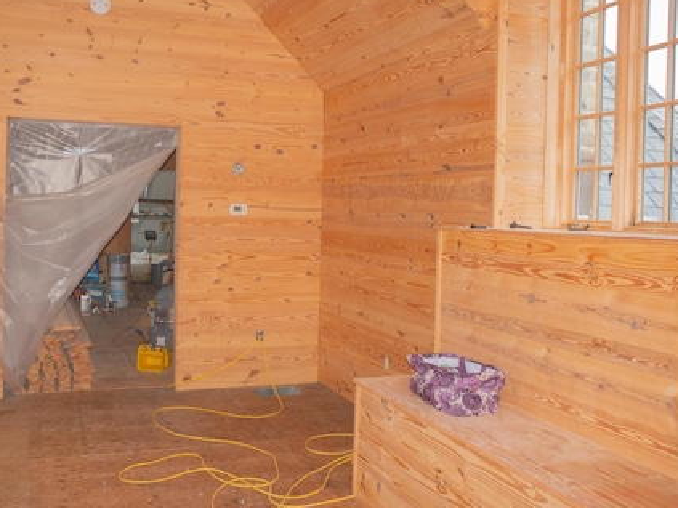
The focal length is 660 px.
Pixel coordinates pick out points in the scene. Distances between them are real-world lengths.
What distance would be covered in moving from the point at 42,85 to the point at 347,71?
2.12 metres

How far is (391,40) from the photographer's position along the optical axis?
3.86 meters

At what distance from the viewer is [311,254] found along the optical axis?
17.0 ft

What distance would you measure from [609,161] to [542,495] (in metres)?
1.58

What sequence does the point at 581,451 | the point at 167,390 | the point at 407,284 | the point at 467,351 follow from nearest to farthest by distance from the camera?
the point at 581,451 → the point at 467,351 → the point at 407,284 → the point at 167,390

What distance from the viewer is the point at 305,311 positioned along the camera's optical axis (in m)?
5.18

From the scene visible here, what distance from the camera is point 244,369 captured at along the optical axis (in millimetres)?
5014

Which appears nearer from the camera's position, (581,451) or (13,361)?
(581,451)

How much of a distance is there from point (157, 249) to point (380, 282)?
19.3 feet

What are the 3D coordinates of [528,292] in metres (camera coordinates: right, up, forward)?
(0.71, -0.14, 2.57)

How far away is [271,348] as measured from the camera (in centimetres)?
509

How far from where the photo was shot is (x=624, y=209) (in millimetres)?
2760

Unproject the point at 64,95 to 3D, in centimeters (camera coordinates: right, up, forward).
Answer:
(-192, 111, 440)

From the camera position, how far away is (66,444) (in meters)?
3.62

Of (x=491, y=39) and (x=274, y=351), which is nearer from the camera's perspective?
(x=491, y=39)

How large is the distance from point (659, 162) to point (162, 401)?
340 centimetres

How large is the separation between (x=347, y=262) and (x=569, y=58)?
2172 millimetres

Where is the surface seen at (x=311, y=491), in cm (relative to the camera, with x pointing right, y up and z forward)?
(-14, -113, 320)

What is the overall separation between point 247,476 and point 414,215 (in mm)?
1744

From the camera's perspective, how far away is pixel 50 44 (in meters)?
4.34

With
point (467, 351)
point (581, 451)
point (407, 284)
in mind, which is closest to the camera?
point (581, 451)

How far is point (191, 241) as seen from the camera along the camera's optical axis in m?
4.81

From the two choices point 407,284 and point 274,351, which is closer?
point 407,284
